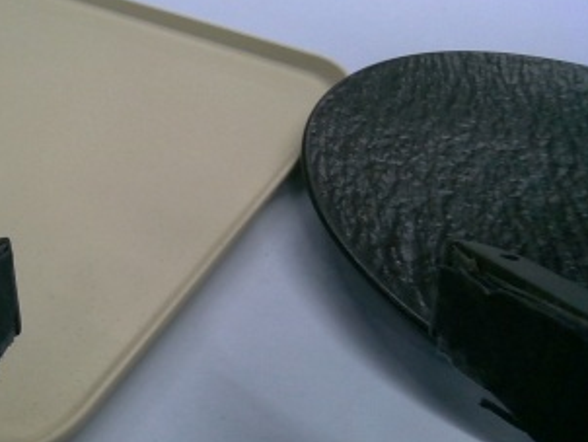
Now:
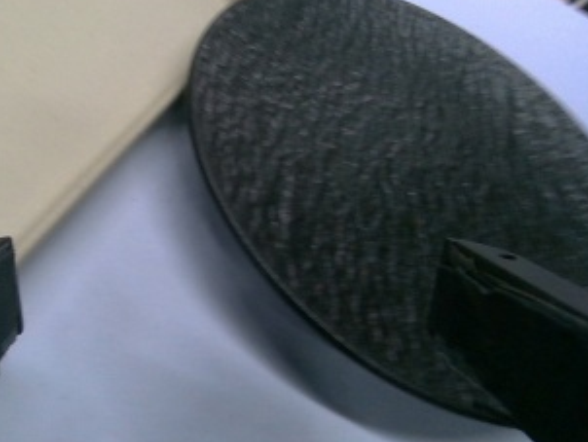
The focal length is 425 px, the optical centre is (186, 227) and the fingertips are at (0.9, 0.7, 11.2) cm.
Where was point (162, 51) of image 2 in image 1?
[276, 135]
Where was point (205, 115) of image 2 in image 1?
[320, 178]
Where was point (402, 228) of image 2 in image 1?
[544, 262]
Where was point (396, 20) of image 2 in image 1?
[499, 71]
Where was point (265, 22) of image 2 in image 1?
[365, 96]
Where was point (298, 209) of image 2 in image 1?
[421, 249]
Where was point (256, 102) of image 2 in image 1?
[365, 162]
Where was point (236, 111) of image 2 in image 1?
[348, 172]
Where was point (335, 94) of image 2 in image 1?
[445, 146]
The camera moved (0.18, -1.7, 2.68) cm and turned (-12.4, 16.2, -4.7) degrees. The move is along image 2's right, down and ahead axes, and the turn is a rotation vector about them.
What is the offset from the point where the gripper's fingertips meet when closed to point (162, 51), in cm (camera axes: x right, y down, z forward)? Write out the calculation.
Match in image 1: (276, 135)
Lens distortion: small
Corrected for the turn = (276, 135) rotated by (12.4, -16.2, 4.7) degrees = (168, 39)
Shift in y = 39 - 51 = -12 px
Pixels from centre = 39 - 227 = -188 px
Depth = (focal length * move down - pixels from centre * move ahead) / shift = (425 * (-1.7) - (-188) * 2.68) / (-12) = (-722.5 - (-503.84)) / (-12) = -218.66 / (-12) = 18.2 cm
Right of the camera = (x - centre x) * depth / focal length = (162 - 186) * 18.2 / 425 = -1.0 cm
Down from the camera = (y - centre y) * depth / focal length = (51 - 227) * 18.2 / 425 = -7.5 cm
From the fingertips = (right, down, depth) - fingertips = (-1.0, -7.5, 18.2) - (0.9, 0.7, 11.2) = (-1.9, -8.2, 7.0) cm
Is that point where the fingertips would close? no
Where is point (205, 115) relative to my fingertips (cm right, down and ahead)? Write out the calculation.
Match in image 1: (320, 178)
Lens distortion: small
Corrected for the turn = (320, 178) rotated by (12.4, -16.2, 4.7) degrees = (206, 92)
Shift in y = 92 - 115 = -23 px
Pixels from centre = 92 - 227 = -135 px
Depth = (focal length * move down - pixels from centre * move ahead) / shift = (425 * (-1.7) - (-135) * 2.68) / (-23) = (-722.5 - (-361.8)) / (-23) = -360.7 / (-23) = 15.7 cm
Right of the camera = (x - centre x) * depth / focal length = (205 - 186) * 15.7 / 425 = 0.7 cm
Down from the camera = (y - centre y) * depth / focal length = (115 - 227) * 15.7 / 425 = -4.1 cm
From the fingertips = (right, down, depth) - fingertips = (0.7, -4.1, 15.7) - (0.9, 0.7, 11.2) = (-0.2, -4.8, 4.5) cm
Is that point where the fingertips would close? no
